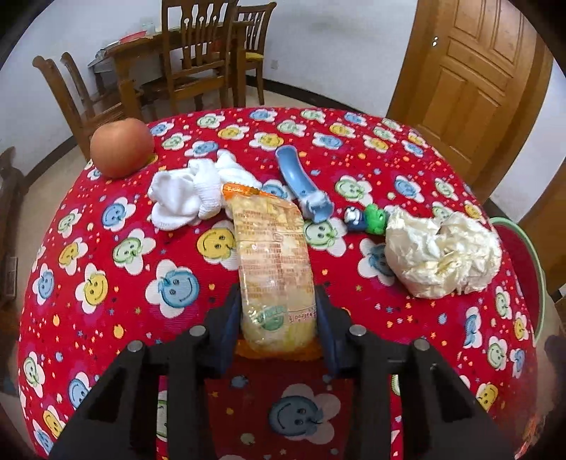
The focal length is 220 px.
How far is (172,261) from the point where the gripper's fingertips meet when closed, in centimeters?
7.6

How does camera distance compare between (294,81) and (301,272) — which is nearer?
(301,272)

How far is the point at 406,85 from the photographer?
3.353ft

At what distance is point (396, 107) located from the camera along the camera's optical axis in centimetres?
116.7

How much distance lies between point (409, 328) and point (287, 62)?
209.0 centimetres

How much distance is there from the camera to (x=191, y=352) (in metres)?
0.06

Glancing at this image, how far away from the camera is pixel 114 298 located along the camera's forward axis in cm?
11.4

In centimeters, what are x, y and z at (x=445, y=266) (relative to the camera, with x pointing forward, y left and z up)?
(10.3, -10.0, -1.9)

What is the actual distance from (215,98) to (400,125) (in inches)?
72.91

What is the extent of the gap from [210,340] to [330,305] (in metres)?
0.06

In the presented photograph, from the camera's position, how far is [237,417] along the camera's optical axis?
0.278ft

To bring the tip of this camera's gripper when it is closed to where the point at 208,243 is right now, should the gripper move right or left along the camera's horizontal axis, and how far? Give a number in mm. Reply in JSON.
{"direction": "left", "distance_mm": 50}

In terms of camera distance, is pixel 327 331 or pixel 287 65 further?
pixel 287 65

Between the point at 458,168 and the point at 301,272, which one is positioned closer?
the point at 301,272

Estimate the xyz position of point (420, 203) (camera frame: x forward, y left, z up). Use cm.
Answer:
(19.0, -14.4, 3.2)

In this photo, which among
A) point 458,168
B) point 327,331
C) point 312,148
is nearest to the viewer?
point 327,331

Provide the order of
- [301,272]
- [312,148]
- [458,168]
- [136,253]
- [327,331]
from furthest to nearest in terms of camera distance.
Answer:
[458,168] > [312,148] > [136,253] > [301,272] > [327,331]

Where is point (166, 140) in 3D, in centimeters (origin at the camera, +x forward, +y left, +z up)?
(23.2, 14.5, 12.0)

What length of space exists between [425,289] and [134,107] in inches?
46.48

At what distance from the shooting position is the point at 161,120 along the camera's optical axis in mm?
260

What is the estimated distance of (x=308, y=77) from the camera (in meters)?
1.48

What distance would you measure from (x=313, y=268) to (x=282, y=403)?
87 mm

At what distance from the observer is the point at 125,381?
4.5 cm

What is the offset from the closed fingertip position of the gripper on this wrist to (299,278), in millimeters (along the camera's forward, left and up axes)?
(-22, -10, 12)

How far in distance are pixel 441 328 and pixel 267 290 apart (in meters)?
0.13

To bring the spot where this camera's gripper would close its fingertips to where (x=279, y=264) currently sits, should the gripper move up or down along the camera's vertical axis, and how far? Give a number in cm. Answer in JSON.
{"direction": "up", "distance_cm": 2.0}

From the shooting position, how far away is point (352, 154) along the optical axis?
0.23m
